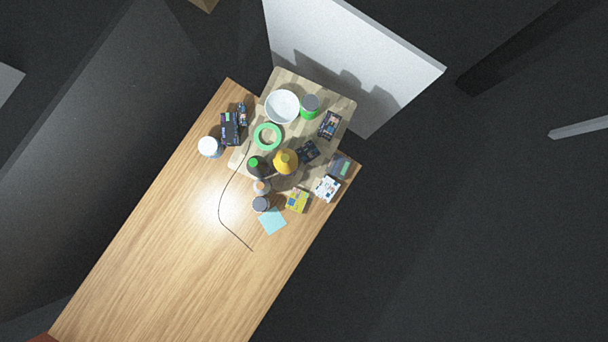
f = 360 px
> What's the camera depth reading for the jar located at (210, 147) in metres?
1.39
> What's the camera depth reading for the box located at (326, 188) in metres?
1.47
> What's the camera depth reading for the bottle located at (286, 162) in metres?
1.20
